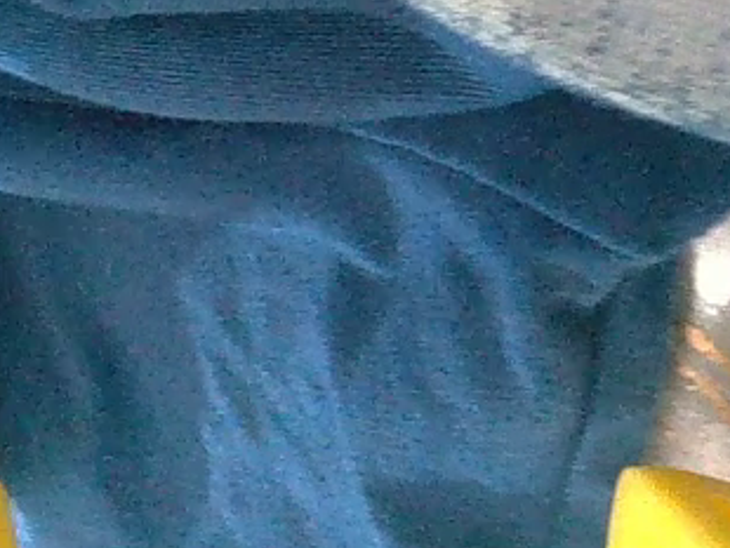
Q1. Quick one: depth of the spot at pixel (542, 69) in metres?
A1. 0.076

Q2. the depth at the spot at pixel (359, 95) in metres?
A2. 0.100

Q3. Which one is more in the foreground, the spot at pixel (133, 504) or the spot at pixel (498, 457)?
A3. spot at pixel (498, 457)

